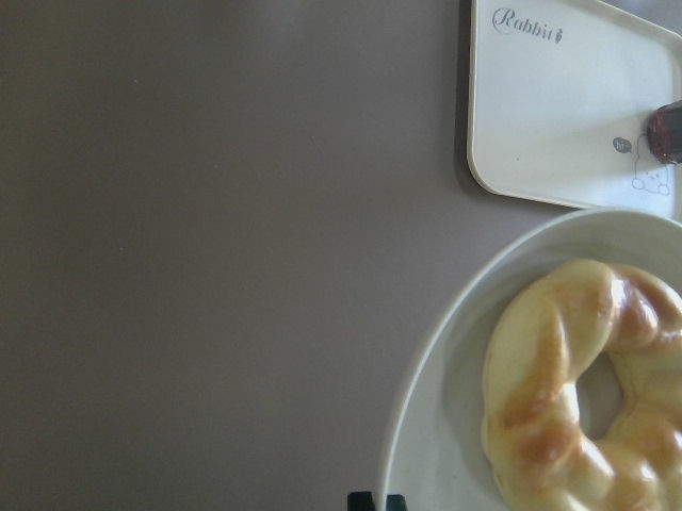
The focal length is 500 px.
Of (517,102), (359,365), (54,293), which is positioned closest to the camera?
(54,293)

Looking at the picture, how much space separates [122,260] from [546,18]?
45.0 centimetres

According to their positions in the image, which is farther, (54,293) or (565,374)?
(54,293)

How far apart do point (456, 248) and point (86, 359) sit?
11.59 inches

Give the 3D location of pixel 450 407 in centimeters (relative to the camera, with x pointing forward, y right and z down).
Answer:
(18.5, 4.0, 5.5)

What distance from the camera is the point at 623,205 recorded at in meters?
0.51

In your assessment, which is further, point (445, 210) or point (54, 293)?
point (445, 210)

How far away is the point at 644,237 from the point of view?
20.8 cm

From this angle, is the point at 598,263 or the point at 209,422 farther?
the point at 209,422

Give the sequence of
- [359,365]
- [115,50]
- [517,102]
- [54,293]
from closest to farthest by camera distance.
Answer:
1. [54,293]
2. [115,50]
3. [359,365]
4. [517,102]

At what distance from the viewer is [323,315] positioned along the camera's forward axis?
0.38 metres

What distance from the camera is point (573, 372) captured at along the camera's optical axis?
17.2cm

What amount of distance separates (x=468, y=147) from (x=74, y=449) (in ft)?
1.24

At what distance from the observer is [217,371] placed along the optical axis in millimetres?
345

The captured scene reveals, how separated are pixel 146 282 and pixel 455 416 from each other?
231 millimetres

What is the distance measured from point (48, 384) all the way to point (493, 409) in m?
0.27

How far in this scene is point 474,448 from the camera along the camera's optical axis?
0.18 m

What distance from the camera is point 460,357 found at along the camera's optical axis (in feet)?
0.61

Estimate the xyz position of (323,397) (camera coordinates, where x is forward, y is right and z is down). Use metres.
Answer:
(0.373, -0.014, 0.105)

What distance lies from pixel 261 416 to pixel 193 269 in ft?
0.38

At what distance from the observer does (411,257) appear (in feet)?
1.35

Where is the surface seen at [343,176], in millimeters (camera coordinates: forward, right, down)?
(393, 2, -65)

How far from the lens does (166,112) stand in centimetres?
34.5
